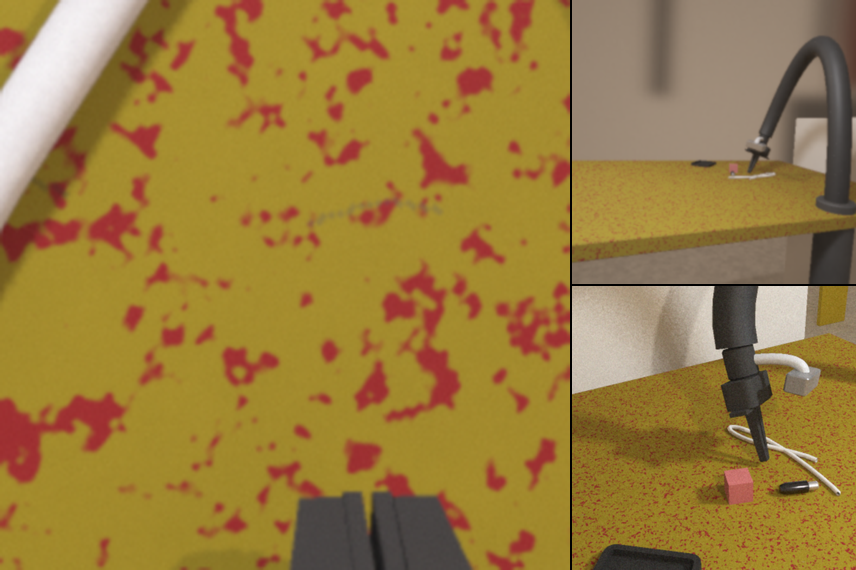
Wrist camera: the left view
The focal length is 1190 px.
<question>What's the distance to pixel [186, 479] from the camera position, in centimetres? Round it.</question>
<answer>11 cm</answer>
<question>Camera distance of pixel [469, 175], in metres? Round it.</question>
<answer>0.11 m</answer>
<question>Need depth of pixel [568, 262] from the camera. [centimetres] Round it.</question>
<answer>12 cm</answer>
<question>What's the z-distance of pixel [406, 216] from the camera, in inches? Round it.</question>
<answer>4 in</answer>
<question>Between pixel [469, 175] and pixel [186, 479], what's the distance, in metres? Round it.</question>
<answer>0.04 m</answer>
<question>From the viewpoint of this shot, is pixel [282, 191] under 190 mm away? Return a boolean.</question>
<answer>True</answer>
